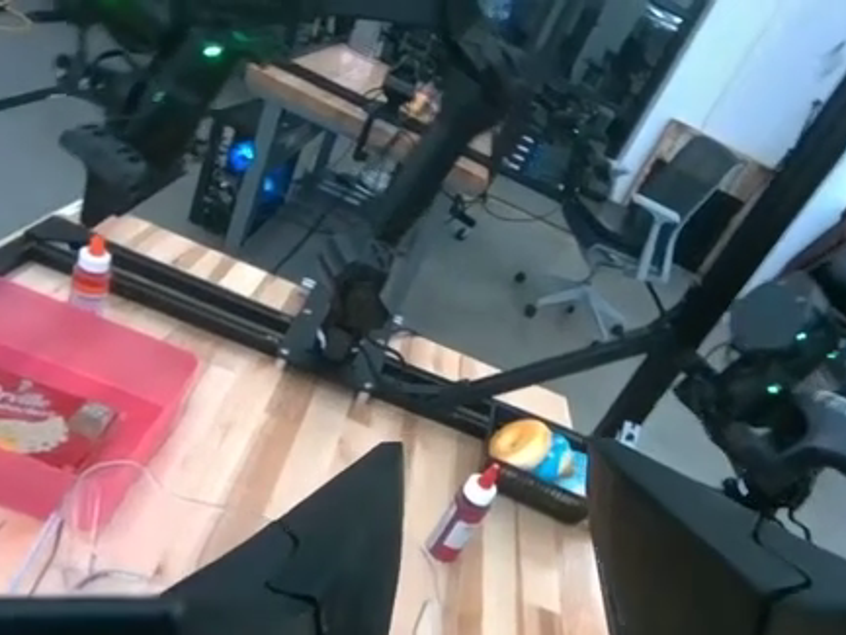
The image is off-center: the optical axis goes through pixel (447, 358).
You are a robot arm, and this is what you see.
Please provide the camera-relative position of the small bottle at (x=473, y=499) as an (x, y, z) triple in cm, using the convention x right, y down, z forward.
(2.6, 13.0, 58.8)

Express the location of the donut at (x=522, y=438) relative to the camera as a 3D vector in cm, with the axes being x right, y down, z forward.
(8.9, 9.2, 73.1)

